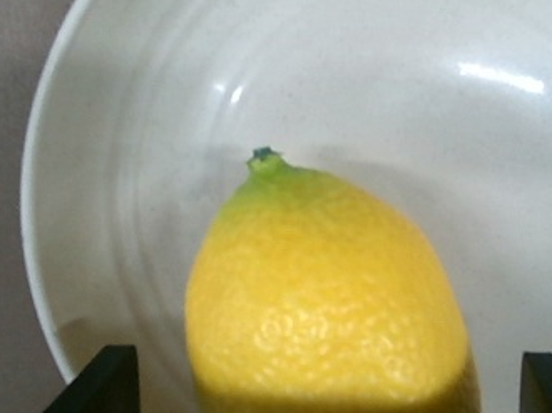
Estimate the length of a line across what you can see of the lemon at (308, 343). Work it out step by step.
Real size ≈ 5.9 cm
Edge pixels: (190, 367), (461, 313)
Size in pixels = √((461 − 190)² + (367 − 313)²) = 276 px
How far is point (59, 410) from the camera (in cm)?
12.4
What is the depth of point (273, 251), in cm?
13.1
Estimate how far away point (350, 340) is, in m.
0.12
